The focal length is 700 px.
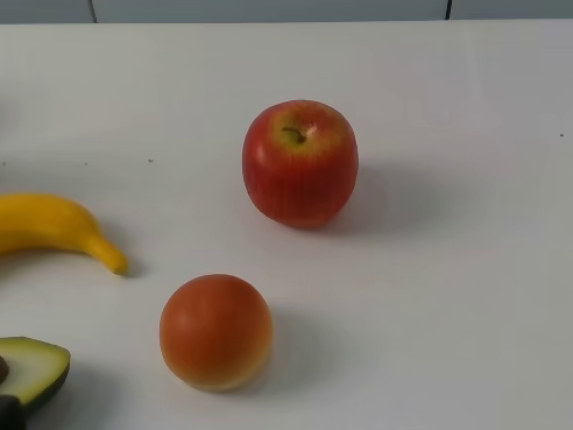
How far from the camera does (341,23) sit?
26.02 inches

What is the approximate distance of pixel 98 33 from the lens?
26.05 inches

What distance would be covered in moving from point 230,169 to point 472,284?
19.7 cm

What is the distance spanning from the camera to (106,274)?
0.465 m

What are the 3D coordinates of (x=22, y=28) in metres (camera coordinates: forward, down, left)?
(0.670, -0.175, 0.249)

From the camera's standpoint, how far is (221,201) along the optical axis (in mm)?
509

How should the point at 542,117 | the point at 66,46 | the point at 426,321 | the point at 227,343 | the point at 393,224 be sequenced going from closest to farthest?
the point at 227,343
the point at 426,321
the point at 393,224
the point at 542,117
the point at 66,46

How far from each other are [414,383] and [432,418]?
0.90 inches

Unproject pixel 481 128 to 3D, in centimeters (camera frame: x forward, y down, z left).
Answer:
(55.6, -6.7, -15.2)

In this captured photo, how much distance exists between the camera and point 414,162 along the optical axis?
53.1 cm

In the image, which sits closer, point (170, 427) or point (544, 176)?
point (170, 427)

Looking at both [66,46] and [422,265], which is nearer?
[422,265]

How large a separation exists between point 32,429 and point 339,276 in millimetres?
206

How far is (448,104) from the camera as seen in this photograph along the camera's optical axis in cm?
57.7

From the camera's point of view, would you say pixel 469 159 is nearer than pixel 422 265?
No

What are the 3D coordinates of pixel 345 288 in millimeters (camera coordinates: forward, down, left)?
(452, 47, -38)

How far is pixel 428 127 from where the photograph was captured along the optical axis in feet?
1.833

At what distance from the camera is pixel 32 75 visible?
0.618m

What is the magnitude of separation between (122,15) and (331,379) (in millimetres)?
497

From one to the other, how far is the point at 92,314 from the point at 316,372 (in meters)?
0.147

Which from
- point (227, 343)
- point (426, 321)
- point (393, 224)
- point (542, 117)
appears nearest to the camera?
point (227, 343)

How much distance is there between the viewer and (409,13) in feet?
2.411

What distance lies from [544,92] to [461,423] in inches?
12.30
